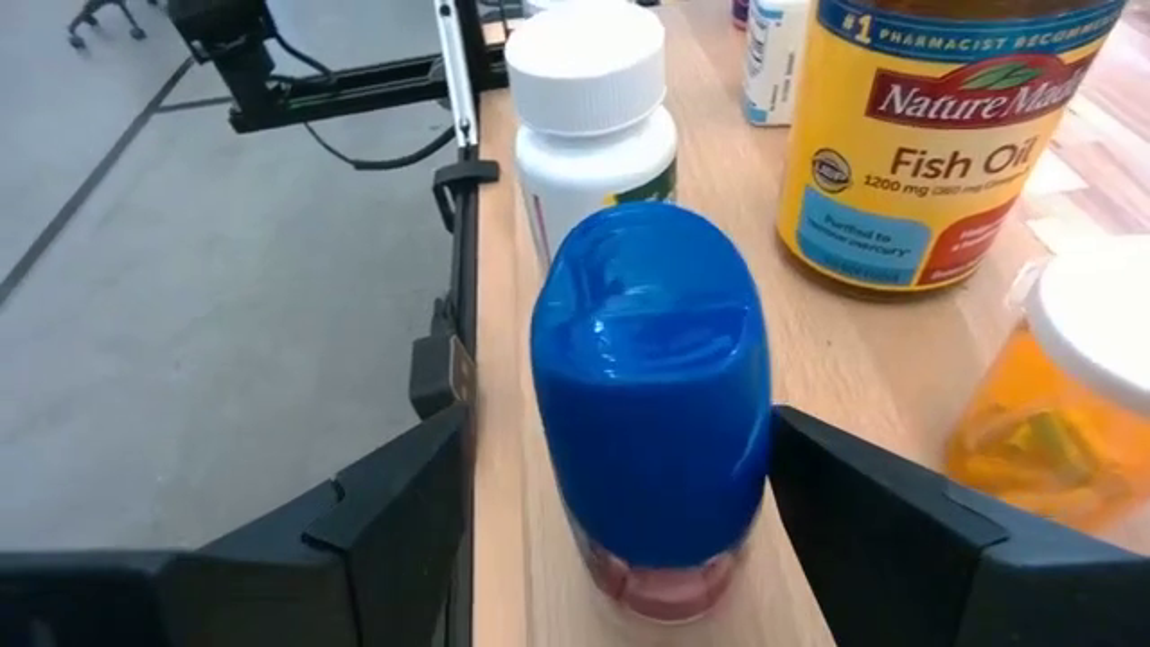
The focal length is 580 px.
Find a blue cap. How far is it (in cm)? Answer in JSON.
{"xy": [649, 329], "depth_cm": 8.3}
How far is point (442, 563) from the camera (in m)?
0.09
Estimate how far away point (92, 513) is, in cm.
122.2
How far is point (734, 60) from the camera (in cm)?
32.5
